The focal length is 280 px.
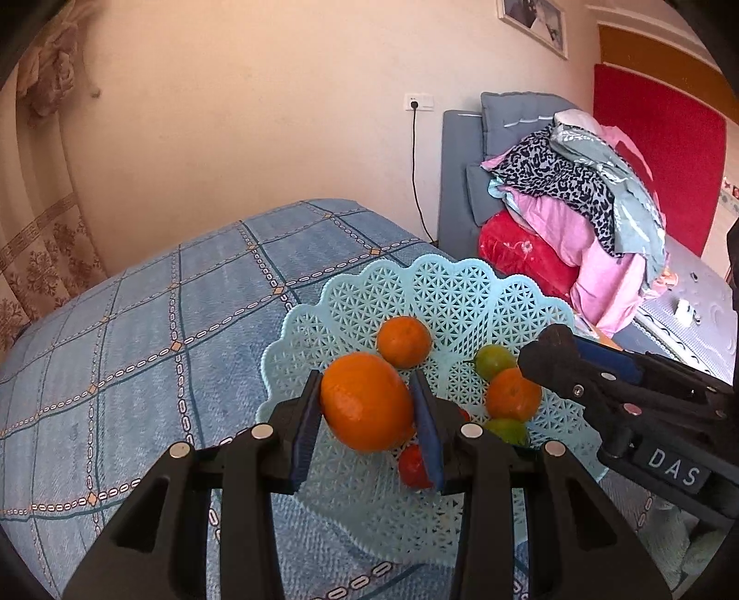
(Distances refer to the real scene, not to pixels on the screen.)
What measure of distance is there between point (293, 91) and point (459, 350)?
112.0cm

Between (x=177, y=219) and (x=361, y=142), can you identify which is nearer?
(x=177, y=219)

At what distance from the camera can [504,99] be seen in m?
1.04

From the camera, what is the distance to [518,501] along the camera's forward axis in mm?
106

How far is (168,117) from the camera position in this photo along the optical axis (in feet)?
2.15

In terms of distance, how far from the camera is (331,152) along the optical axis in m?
1.08

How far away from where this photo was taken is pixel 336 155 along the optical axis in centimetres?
109.5

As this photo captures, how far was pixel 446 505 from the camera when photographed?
0.13m

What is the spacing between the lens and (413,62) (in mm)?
963

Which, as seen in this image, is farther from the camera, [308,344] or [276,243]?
[276,243]

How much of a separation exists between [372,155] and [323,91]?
0.39 metres

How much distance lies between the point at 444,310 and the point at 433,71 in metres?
1.44

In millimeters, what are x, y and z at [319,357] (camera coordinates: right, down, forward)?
(-32, 35, 187)

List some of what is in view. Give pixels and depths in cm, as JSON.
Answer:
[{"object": "orange", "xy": [367, 401], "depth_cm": 9.6}]

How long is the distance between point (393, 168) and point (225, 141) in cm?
79.0

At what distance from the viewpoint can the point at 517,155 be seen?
3.729 feet

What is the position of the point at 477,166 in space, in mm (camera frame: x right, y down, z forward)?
(556, -692, 1226)
